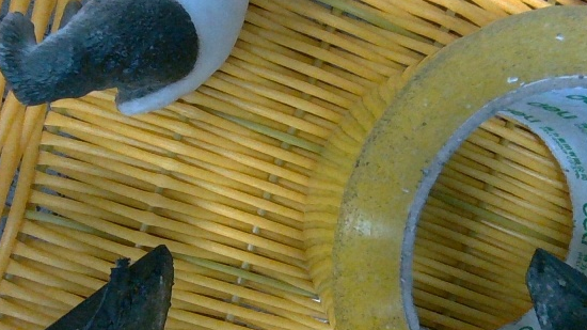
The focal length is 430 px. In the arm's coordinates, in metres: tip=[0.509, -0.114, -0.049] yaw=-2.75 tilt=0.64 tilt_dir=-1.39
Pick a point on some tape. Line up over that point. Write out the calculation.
Tape: at (562, 69)
Spot straight below the gripper: (351, 263)
Error right in the image ≈ 0.039 m
Error up in the image ≈ 0.043 m
Image right, in the arm's axes = (cos(yaw), sin(yaw)) = (cos(-2.75), sin(-2.75)) = (-0.924, -0.382)
Image up, in the arm's axes = (-sin(yaw), cos(yaw)) = (0.382, -0.924)
Move = error right × image right + error up × image up = 0.039 × (-0.924, -0.382) + 0.043 × (0.382, -0.924) = (-0.020, -0.055) m
Goal = tip + move = (0.509, -0.114) + (-0.020, -0.055) = (0.489, -0.169) m
Distance to move = √((-0.020)² + (-0.055)²) = 0.059 m
Already lined up (within 0.02 m)? 0.059 ≥ 0.02, so no
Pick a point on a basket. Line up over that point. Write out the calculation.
Basket: at (215, 176)
Spot straight below the gripper: (351, 263)
Error right in the image ≈ -0.035 m
Error up in the image ≈ 0.023 m
Image right, in the arm's axes = (cos(yaw), sin(yaw)) = (cos(-2.75), sin(-2.75)) = (-0.924, -0.382)
Image up, in the arm's axes = (-sin(yaw), cos(yaw)) = (0.382, -0.924)
Move = error right × image right + error up × image up = -0.035 × (-0.924, -0.382) + 0.023 × (0.382, -0.924) = (0.041, -0.008) m
Goal = tip + move = (0.509, -0.114) + (0.041, -0.008) = (0.550, -0.122) m
Distance to move = √(0.041² + (-0.008)²) = 0.042 m
Already lined up (within 0.02 m)? 0.042 ≥ 0.02, so no
